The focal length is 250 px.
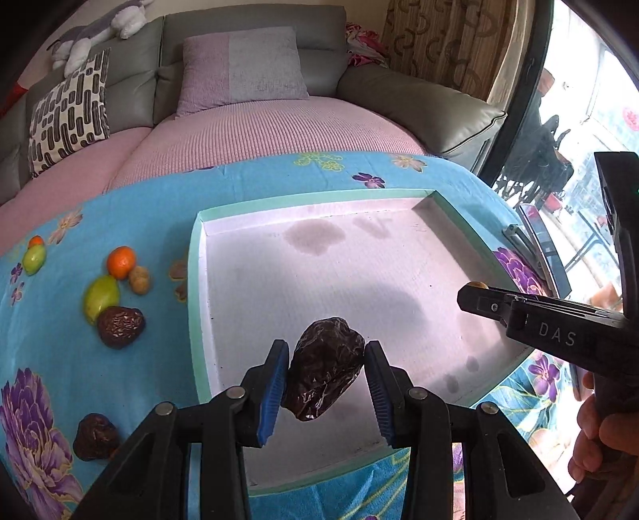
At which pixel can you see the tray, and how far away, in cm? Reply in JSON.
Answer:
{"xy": [195, 280], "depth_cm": 16.9}

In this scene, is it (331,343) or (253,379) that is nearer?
(253,379)

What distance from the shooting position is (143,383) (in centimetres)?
13.7

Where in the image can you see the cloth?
(60, 320)

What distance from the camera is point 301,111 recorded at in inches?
19.70

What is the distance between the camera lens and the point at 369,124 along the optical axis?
49.8 centimetres

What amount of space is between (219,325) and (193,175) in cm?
25.4

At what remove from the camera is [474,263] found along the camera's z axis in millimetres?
253

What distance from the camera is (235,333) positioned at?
173 millimetres

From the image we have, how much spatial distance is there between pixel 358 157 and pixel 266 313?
32.2cm

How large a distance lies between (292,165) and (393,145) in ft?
0.940

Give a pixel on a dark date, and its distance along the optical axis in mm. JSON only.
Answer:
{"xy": [323, 378], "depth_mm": 108}

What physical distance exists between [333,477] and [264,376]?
0.075 metres

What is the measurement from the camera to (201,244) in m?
0.200

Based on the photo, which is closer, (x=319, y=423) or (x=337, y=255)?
(x=319, y=423)

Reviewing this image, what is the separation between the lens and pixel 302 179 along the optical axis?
311 millimetres

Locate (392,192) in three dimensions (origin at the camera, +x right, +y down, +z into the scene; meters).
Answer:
(0.082, -0.108, 0.273)

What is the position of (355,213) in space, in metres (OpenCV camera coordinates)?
(0.036, -0.080, 0.276)

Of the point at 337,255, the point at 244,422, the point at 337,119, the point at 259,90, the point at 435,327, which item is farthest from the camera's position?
the point at 259,90

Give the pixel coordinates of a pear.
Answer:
(100,297)

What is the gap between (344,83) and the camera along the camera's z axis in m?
0.717
